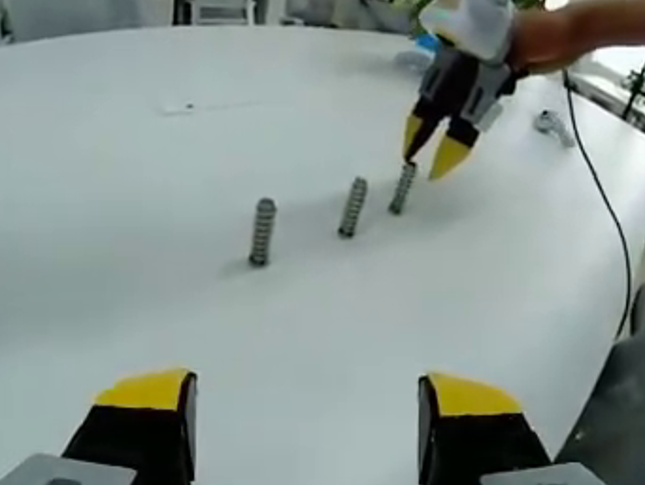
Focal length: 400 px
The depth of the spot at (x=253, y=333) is 0.27 m.
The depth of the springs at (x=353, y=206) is 0.35 m.
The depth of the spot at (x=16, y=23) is 0.73 m.
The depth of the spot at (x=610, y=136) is 1.02 m.
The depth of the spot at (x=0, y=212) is 0.29 m.
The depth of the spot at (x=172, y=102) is 0.53 m.
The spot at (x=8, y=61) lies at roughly 0.59 m from the camera.
